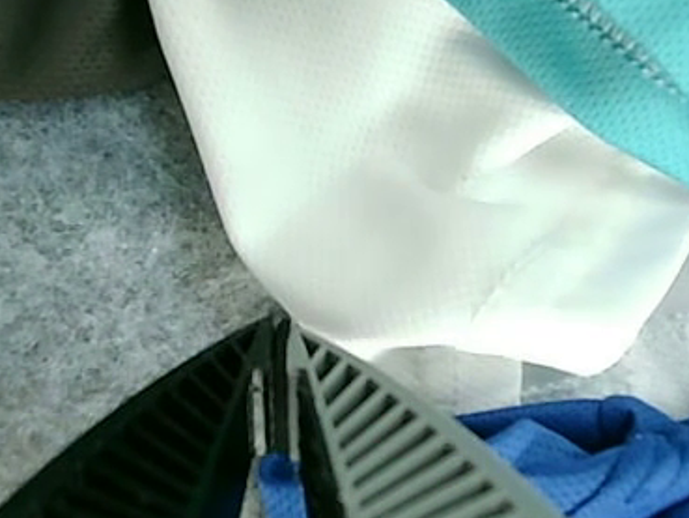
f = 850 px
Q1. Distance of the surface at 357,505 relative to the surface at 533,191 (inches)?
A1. About 2.3 in.

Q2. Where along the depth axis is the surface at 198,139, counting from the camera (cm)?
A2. About 11.7 cm.

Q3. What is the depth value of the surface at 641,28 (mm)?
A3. About 107 mm.

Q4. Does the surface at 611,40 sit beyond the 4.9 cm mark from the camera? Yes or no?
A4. Yes.

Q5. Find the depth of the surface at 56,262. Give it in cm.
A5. About 12.5 cm.

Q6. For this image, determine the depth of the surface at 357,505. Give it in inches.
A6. About 3.6 in.

